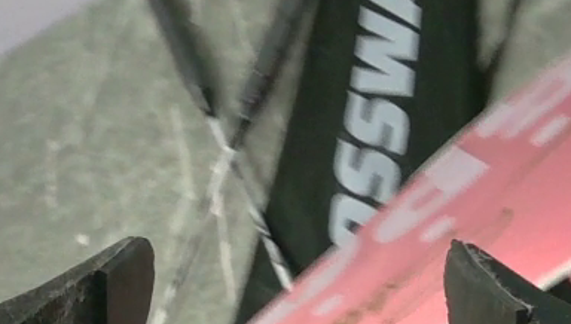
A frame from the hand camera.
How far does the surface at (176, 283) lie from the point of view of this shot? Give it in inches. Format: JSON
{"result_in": 23.2}
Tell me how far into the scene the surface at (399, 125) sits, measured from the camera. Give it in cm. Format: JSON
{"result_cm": 49.3}
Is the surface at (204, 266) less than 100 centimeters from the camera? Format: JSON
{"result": true}
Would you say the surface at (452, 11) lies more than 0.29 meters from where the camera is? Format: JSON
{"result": true}
